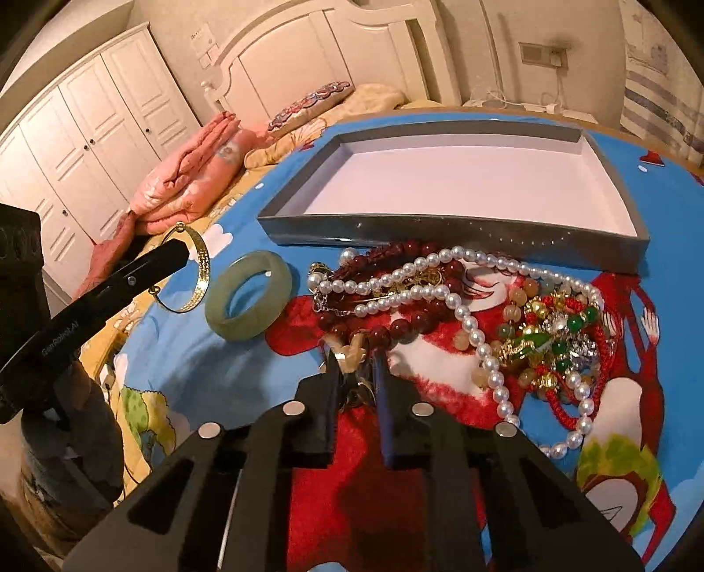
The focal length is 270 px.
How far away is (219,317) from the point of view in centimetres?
19.8

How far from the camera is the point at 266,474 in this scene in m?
0.050

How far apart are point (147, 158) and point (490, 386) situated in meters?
2.351

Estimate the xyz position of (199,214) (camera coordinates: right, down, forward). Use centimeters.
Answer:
(-57.9, -28.8, 87.7)

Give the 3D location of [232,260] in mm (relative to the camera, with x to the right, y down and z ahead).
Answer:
(-122, -30, 251)

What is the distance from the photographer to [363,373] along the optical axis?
0.364 ft

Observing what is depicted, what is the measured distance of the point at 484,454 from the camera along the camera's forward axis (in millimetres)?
60

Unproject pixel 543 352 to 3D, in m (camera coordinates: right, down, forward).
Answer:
(0.085, 0.028, 0.097)

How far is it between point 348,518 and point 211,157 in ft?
3.873

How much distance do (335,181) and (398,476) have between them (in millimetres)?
269

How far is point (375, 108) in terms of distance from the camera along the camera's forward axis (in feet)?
2.581

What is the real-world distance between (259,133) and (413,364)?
1.373 m

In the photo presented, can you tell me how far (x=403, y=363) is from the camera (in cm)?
13.2

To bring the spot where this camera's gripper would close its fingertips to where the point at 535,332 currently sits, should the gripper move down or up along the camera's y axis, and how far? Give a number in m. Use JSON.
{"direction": "up", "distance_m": 0.018}

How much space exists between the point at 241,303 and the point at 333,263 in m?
0.083

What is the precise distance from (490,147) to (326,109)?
78.8 centimetres

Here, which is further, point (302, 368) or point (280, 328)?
point (280, 328)

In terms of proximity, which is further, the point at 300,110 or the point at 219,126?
the point at 219,126

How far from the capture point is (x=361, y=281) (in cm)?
15.9

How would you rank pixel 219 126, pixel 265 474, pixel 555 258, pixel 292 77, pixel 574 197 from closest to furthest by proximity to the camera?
pixel 265 474
pixel 555 258
pixel 574 197
pixel 219 126
pixel 292 77

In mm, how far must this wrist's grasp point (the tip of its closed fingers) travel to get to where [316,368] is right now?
31

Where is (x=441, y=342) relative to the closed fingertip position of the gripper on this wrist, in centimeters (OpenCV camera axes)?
(4.4, -1.0, 0.2)

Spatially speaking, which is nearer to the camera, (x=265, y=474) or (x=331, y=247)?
(x=265, y=474)

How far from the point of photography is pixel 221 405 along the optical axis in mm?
153

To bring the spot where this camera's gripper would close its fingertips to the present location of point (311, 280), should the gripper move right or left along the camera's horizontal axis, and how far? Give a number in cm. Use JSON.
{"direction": "left", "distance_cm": 2.9}

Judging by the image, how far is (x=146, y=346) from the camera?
0.741ft

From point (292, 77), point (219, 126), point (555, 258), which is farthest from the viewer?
point (292, 77)
